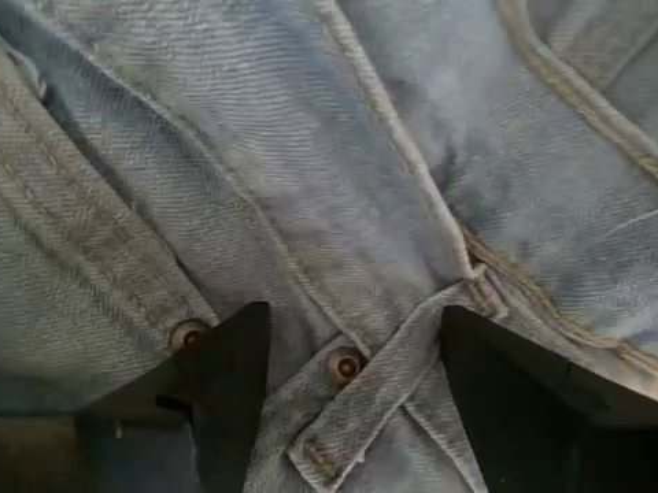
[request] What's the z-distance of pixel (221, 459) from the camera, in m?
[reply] 0.069m
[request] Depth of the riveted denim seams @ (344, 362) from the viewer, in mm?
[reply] 108mm
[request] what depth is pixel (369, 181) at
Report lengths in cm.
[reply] 10.4cm
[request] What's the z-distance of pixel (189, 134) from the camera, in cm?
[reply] 9.8cm
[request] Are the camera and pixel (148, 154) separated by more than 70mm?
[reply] yes
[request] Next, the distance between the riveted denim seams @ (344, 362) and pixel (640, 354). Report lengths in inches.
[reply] 3.1in
